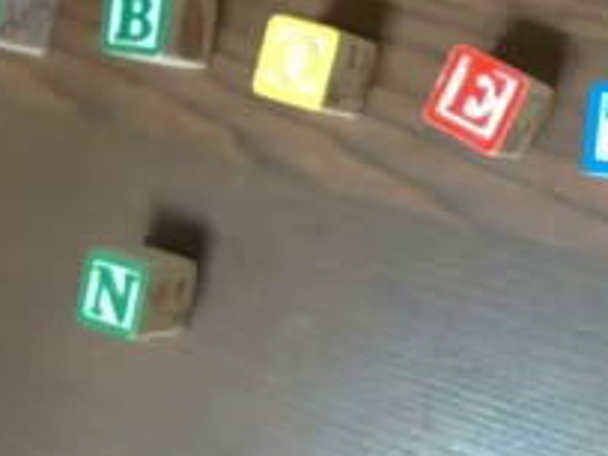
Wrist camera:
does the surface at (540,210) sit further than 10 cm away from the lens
yes

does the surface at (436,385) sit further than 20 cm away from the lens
yes

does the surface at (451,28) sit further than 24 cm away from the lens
yes

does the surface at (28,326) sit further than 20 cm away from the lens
yes

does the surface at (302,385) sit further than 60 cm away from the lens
no

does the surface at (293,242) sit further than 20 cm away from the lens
yes

